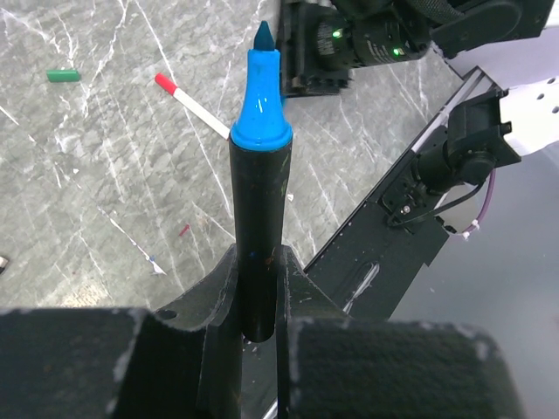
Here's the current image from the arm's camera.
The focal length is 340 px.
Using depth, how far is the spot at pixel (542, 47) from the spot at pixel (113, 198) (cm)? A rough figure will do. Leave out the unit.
69
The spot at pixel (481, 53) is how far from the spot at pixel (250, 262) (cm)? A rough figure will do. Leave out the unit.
72
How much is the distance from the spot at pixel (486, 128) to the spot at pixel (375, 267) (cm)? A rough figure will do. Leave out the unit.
20
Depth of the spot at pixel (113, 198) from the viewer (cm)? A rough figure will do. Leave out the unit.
37
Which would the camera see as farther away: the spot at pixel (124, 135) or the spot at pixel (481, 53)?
spot at pixel (481, 53)
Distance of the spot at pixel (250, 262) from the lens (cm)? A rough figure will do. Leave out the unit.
10
